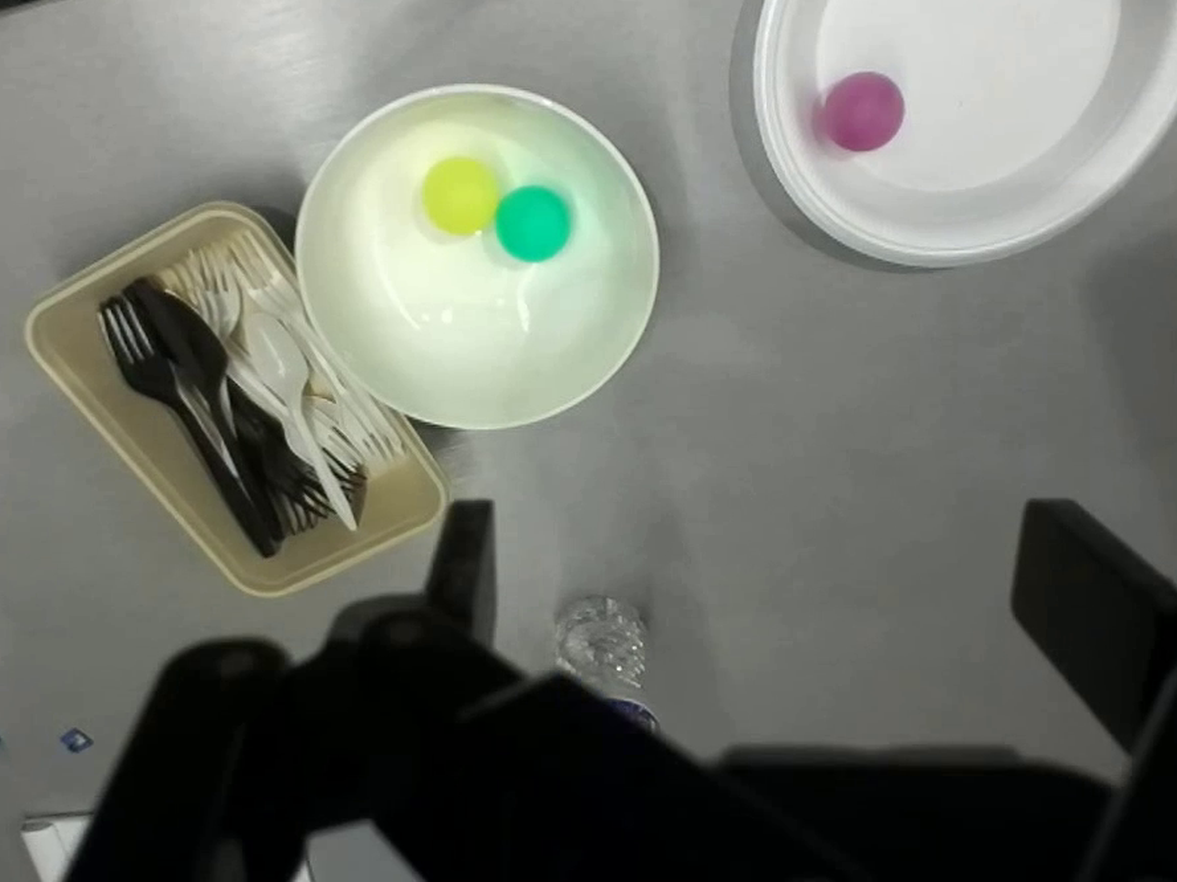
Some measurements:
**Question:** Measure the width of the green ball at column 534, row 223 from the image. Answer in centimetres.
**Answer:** Around 4.0 centimetres, I'd say.

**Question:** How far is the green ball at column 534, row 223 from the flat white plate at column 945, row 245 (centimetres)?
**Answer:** Looks like 22.9 centimetres.

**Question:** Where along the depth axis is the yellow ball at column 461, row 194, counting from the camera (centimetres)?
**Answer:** About 49.4 centimetres from the camera.

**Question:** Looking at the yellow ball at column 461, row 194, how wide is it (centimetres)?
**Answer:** The yellow ball at column 461, row 194: about 4.0 centimetres.

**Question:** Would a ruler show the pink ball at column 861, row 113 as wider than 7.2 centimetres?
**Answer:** No.

